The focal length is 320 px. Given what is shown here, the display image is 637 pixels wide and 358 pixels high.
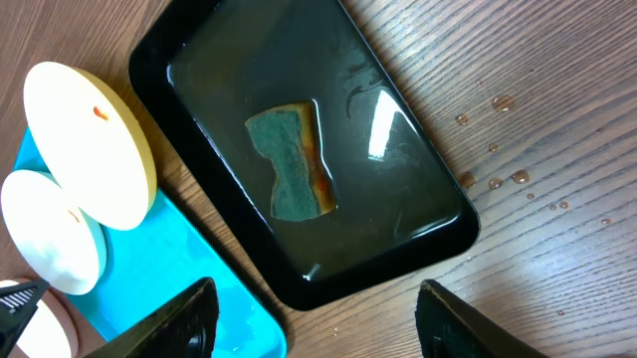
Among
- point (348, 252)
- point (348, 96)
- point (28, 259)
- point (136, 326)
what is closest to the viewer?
point (136, 326)

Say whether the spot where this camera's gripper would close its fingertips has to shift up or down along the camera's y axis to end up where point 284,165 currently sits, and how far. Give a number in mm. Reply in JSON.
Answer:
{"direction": "up", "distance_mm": 45}

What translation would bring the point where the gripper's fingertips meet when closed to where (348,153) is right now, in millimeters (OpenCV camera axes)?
(28, -55, 172)

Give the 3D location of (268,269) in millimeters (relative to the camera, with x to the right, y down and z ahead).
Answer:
(-45, 87, 304)

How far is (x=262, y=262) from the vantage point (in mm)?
304

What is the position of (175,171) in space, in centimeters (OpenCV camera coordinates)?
(-15.2, -0.7, 35.0)

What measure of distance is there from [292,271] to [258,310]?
0.081 meters

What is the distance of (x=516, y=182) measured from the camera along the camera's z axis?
0.230 meters

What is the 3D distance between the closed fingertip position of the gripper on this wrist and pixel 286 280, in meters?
0.231

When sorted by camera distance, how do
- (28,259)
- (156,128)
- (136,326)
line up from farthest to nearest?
(28,259) → (156,128) → (136,326)

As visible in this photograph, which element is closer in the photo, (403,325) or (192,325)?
(192,325)

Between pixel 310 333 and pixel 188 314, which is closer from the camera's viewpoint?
pixel 188 314

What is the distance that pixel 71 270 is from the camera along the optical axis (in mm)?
455

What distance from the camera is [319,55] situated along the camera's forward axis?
0.824 feet

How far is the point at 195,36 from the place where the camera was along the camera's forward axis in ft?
0.936

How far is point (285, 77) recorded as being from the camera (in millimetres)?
267

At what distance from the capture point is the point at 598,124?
0.663 feet

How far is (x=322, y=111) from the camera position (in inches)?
10.39

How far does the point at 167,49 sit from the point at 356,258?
0.834 feet

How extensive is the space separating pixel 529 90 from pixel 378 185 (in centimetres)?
12.2

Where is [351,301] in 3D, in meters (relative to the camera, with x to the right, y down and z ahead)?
(0.035, 0.121, 0.314)

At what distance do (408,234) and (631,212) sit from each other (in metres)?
0.145

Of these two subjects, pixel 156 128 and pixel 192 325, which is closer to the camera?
pixel 192 325

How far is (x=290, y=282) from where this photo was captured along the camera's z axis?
12.43 inches

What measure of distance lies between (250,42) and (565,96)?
0.232 meters

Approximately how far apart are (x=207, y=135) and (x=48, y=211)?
30.9 centimetres

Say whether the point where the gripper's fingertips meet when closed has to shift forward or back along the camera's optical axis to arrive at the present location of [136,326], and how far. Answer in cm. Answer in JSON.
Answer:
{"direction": "back", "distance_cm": 3.0}
